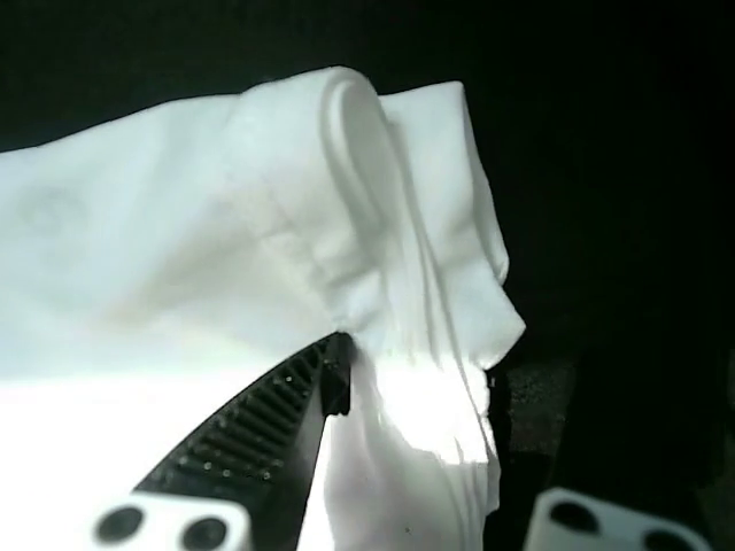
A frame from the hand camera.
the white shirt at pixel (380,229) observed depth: 12.7 cm
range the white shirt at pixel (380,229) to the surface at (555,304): 5.0 cm
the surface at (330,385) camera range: 12.0 cm
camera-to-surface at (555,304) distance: 13.6 cm
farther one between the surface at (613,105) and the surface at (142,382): the surface at (142,382)
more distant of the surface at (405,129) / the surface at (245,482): the surface at (405,129)
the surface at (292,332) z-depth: 13.8 cm
